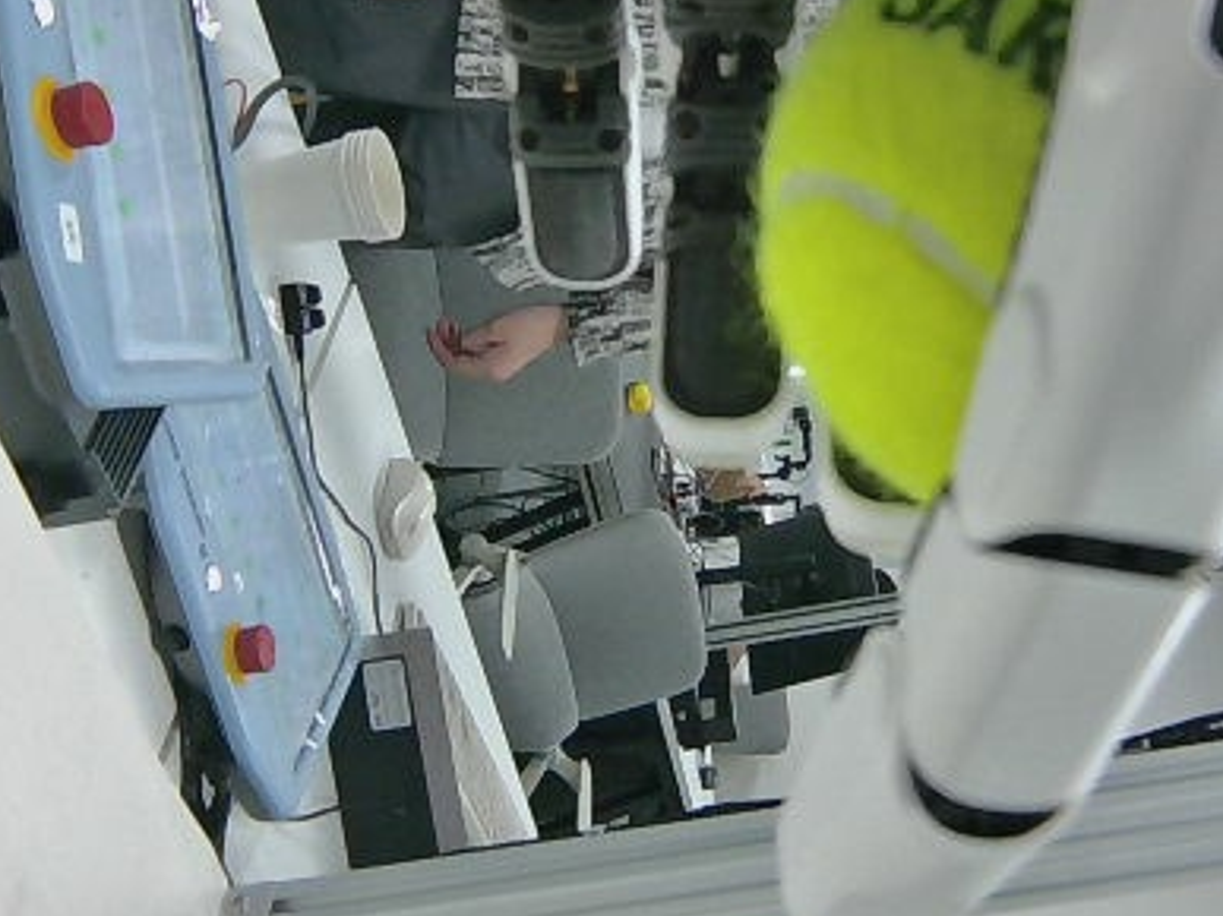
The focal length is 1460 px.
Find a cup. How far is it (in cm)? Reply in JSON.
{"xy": [327, 194], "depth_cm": 96.0}
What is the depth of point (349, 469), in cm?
106.4
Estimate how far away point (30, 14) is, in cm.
56.8
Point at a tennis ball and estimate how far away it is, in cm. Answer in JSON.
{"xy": [914, 102], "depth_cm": 9.3}
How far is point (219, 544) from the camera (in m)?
0.714
